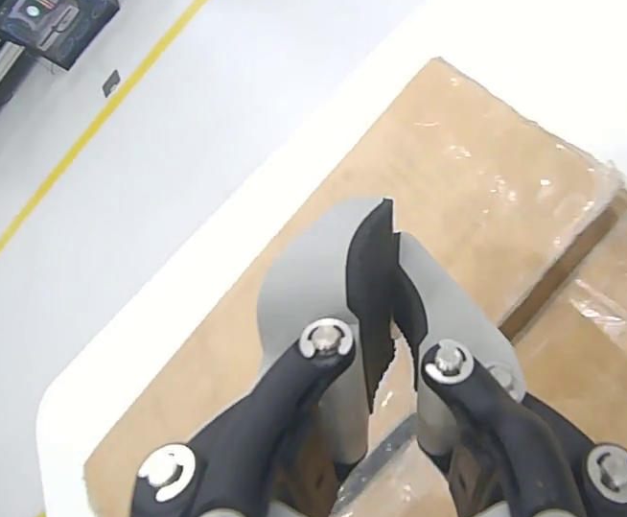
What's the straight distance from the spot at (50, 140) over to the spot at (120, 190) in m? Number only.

0.84

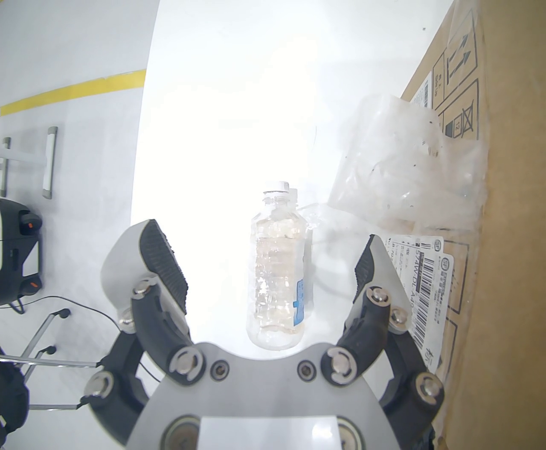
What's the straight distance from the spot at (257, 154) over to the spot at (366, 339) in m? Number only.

0.24

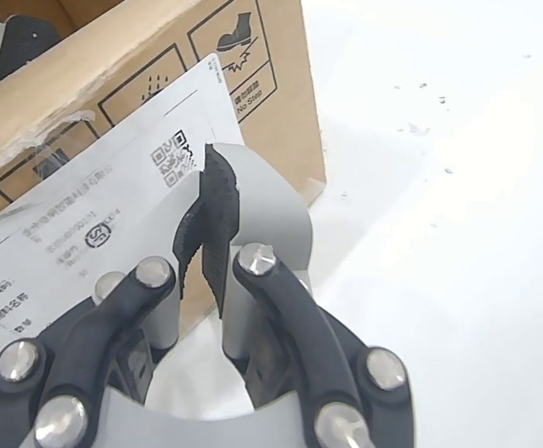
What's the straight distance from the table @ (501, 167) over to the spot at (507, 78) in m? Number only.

0.08

